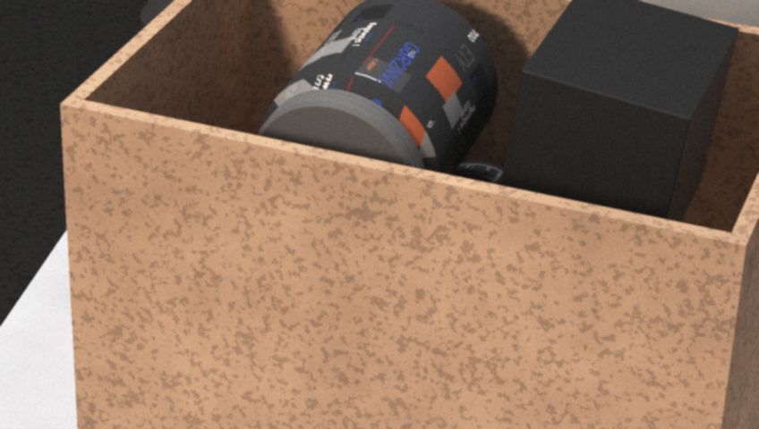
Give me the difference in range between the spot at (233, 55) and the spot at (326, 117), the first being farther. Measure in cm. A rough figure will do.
15
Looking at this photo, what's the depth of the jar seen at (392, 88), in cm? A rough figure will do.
94
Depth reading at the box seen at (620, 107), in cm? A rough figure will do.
90
